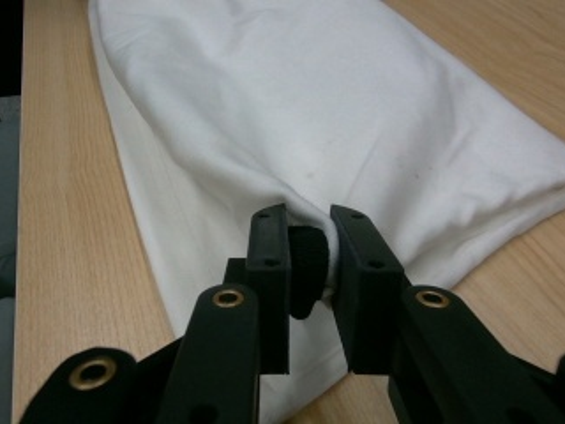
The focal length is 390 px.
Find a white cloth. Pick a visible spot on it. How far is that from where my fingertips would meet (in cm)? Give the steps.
Where the fingertips would meet: at (301, 234), depth ≈ 11.2 cm
White cloth: at (293, 101), depth ≈ 18.8 cm
Ahead = object depth - fingertip depth = 18.8 - 11.2 = 7.6 cm
Right of the fingertips ≈ 0.2 cm
Down from the fingertips ≈ -6.0 cm
Distance = √(ahead² + right² + down²) = √(7.6² + 0.2² + (-6.0)²) = 9.7 cm
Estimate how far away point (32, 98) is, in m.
0.226
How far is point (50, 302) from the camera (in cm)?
13.7
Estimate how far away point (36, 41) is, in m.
0.274
